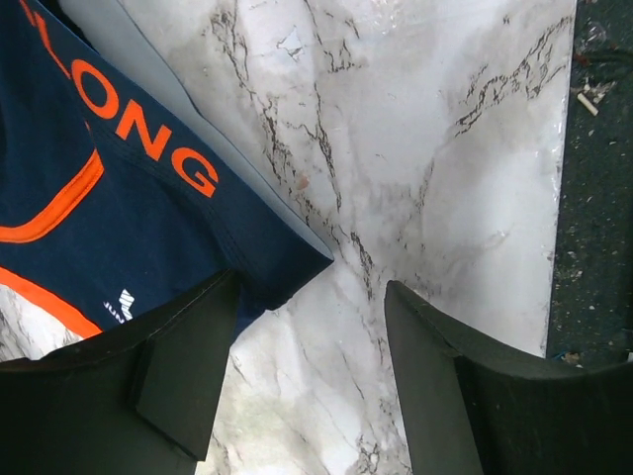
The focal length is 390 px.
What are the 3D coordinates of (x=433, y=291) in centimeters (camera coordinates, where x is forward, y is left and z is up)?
(15.3, -4.5, -1.9)

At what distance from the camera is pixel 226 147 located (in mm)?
158

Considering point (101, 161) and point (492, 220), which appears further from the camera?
point (101, 161)

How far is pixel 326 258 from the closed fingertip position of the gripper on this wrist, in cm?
1.6

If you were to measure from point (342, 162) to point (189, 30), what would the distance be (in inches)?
3.11

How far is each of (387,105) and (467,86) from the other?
0.086ft

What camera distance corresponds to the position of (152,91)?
154mm

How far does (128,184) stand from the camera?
164 mm

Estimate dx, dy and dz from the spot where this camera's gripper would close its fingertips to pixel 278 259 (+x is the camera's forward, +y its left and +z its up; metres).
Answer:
(0.003, 0.010, 0.012)

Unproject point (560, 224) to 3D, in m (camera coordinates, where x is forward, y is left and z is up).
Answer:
(0.139, -0.088, 0.007)

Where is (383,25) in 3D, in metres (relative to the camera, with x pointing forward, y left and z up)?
(0.125, -0.021, 0.070)

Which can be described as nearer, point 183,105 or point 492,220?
point 492,220

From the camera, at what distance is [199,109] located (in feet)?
0.525

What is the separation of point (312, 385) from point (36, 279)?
0.171 m

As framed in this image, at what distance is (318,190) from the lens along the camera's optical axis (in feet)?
0.507

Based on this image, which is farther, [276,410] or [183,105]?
[276,410]

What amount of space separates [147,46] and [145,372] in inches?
5.39

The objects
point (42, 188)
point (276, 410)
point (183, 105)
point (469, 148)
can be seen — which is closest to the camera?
point (469, 148)

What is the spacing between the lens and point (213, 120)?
6.28 inches

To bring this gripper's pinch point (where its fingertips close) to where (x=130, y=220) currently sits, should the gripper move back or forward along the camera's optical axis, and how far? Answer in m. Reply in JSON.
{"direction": "forward", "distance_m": 0.026}

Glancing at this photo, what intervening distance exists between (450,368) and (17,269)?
0.820 feet

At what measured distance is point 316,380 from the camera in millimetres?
193

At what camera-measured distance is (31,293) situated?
232 millimetres

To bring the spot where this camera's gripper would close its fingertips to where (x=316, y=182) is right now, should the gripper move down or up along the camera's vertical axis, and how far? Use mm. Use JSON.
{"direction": "up", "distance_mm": 42}

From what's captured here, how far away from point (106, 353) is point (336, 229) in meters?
0.100

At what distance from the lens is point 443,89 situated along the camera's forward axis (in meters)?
0.125

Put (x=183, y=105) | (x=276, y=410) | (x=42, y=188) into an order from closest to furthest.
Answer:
(x=183, y=105) → (x=42, y=188) → (x=276, y=410)
